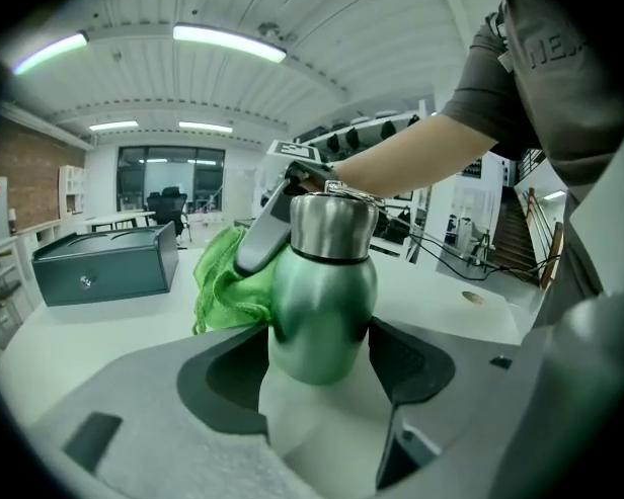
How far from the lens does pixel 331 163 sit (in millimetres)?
1772

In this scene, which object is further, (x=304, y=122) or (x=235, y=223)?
(x=304, y=122)

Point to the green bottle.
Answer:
(320, 312)

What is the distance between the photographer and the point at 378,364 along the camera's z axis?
0.09 m

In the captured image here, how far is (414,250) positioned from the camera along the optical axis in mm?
1479

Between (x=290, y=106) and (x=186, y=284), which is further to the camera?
(x=290, y=106)

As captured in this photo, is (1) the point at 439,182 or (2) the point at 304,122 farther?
(2) the point at 304,122

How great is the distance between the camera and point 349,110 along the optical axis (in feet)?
6.76

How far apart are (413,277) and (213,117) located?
14.281 ft

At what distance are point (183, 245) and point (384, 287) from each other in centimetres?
335.3

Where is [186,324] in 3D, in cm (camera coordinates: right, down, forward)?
(-13.6, 8.2, 13.2)

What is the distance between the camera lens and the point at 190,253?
12.07 inches

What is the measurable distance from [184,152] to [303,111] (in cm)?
361.2

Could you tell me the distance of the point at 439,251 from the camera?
1.38 metres

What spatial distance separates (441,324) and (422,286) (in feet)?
0.39

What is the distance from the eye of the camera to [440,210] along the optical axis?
131.9 centimetres

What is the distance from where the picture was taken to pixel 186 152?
3.31m

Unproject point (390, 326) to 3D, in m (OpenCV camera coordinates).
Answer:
(0.051, 0.051, 0.087)
